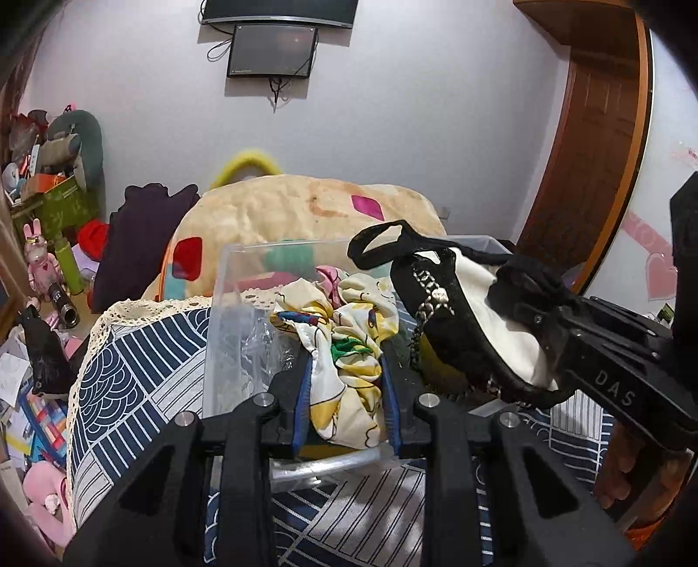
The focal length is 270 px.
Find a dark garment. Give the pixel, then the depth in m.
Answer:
(144, 236), 0.462 m

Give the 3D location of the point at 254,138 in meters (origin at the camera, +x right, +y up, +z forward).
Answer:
(-0.480, 0.729, 1.157)

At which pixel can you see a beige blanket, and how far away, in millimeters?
(284, 210), 573 millimeters

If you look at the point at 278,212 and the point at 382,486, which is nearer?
the point at 382,486

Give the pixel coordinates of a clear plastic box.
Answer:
(231,314)

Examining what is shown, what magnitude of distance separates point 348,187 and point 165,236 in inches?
19.62

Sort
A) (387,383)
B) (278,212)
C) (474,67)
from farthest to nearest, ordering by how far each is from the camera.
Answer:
(474,67), (278,212), (387,383)

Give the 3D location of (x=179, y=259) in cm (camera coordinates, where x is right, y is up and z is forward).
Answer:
(-34.5, 4.5, 46.4)

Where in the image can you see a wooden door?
(598, 144)

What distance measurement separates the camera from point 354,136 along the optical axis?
1293 millimetres

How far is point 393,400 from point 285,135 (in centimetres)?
140.7

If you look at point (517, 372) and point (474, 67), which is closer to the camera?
point (517, 372)

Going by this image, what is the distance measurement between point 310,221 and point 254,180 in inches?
9.11

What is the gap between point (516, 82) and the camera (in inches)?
47.00

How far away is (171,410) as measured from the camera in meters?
0.146

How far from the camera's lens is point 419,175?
60.45 inches

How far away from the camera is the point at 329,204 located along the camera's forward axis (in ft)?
2.058

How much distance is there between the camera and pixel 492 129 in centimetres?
141.8

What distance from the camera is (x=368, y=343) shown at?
0.359ft

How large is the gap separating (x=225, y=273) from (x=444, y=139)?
1664 millimetres

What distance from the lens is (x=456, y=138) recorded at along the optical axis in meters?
1.416
